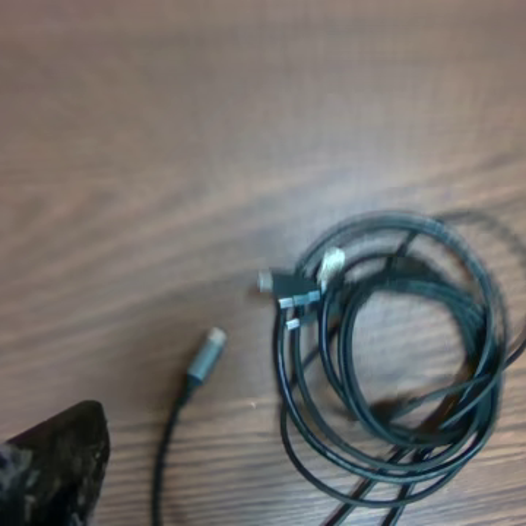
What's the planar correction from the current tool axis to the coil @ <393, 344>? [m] Move the gripper 0.04 meters right and 0.08 meters down.
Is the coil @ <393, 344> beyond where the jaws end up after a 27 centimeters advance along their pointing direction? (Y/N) N
